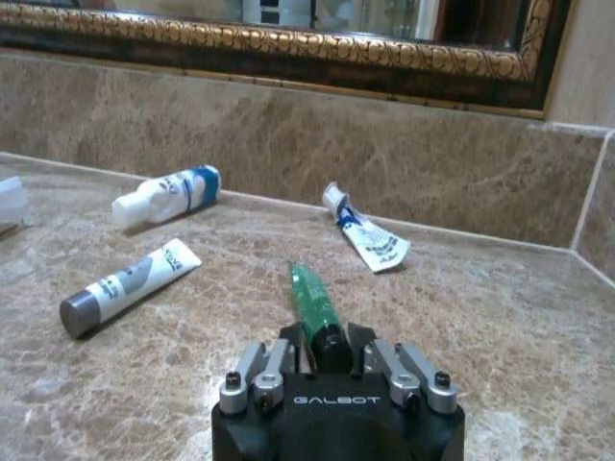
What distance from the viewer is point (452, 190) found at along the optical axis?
1.405 feet

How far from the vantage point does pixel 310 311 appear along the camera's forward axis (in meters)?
0.221

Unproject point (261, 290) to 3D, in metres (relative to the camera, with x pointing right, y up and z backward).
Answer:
(-0.042, -0.035, -0.278)

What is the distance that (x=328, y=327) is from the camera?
20.0cm

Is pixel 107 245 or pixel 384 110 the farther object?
pixel 384 110

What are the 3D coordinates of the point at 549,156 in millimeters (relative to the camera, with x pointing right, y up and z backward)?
(307, 79, -398)

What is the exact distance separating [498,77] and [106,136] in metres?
0.567

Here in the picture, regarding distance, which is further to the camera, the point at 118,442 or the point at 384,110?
the point at 384,110

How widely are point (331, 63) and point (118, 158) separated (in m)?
0.357

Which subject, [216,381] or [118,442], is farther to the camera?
[216,381]

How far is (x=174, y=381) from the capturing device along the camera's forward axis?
0.191m

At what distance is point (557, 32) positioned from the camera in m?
0.364

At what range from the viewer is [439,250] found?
0.383 m

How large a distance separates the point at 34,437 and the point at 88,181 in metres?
0.392

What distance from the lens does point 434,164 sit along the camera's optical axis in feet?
1.392

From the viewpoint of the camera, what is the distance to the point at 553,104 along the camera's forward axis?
393 millimetres

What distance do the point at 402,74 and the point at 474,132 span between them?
11.0cm

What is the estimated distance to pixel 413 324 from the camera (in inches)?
10.27

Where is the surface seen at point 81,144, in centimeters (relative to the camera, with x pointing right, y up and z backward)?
(-37.3, 11.5, -51.0)

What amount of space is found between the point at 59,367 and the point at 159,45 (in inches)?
14.53

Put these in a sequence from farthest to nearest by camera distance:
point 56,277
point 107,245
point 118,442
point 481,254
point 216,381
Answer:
point 481,254, point 107,245, point 56,277, point 216,381, point 118,442

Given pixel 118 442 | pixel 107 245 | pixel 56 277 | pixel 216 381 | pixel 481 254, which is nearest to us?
pixel 118 442

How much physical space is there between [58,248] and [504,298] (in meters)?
0.439
